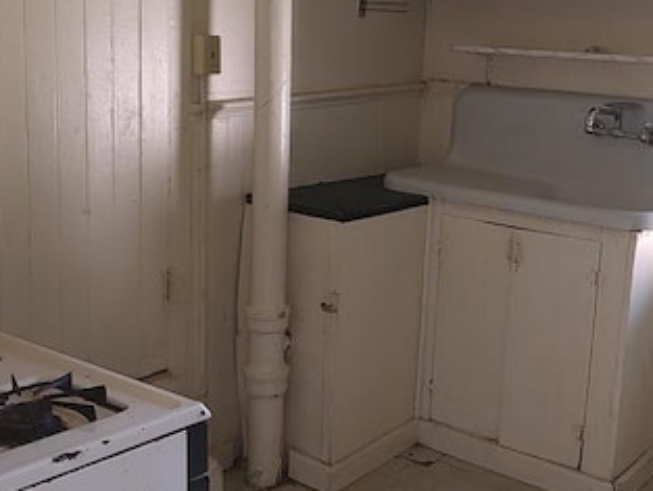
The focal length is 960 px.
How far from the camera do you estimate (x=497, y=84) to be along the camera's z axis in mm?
3414

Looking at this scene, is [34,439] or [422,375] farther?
[422,375]

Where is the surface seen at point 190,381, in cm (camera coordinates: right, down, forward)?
(-39, 40, 292)

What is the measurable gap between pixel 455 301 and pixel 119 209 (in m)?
1.08

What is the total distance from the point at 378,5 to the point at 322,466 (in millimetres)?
1565

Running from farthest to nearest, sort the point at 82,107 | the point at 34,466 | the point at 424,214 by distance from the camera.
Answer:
the point at 424,214 > the point at 82,107 > the point at 34,466

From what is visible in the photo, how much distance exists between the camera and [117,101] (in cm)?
258

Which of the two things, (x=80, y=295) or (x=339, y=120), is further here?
(x=339, y=120)

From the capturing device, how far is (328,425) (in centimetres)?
291

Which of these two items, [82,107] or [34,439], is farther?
[82,107]

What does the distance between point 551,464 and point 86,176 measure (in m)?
1.60

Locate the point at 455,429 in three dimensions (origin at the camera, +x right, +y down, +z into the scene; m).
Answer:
(0.42, 0.60, 3.14)

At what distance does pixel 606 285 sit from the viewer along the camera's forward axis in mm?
2718

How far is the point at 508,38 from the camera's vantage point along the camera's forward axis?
3.37m

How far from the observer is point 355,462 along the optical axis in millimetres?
2995

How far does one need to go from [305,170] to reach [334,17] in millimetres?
515

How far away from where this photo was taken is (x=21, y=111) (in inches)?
93.6

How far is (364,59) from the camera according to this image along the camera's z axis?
332cm

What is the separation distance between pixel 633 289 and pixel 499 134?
89cm

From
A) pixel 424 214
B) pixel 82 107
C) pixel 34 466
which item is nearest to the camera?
pixel 34 466

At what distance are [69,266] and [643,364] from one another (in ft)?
5.47

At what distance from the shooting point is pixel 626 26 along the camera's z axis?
308 cm

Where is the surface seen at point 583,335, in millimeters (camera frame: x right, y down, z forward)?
(756, 265, 2796)
